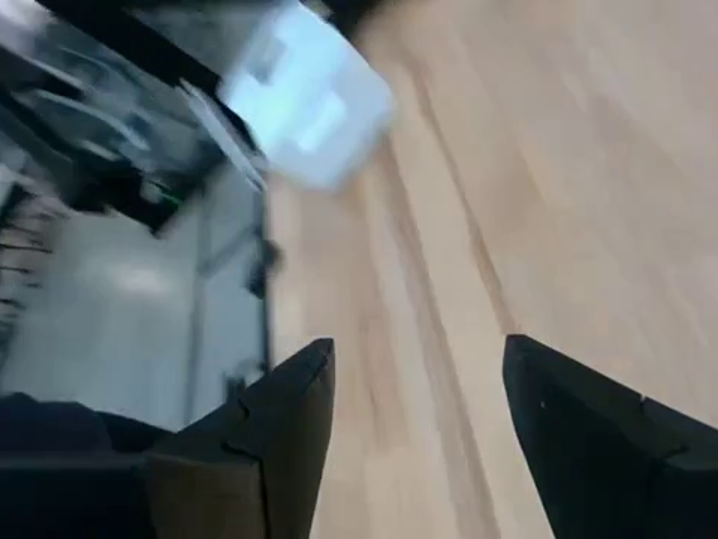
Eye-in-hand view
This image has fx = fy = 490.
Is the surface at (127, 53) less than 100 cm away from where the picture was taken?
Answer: yes
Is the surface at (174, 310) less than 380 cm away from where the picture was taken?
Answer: yes
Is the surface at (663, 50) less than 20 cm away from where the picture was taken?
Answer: no
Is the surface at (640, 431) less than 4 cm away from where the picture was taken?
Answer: no
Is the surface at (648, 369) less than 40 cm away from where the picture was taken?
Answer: yes
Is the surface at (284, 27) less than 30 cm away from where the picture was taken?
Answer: no
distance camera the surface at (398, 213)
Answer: about 40.1 cm
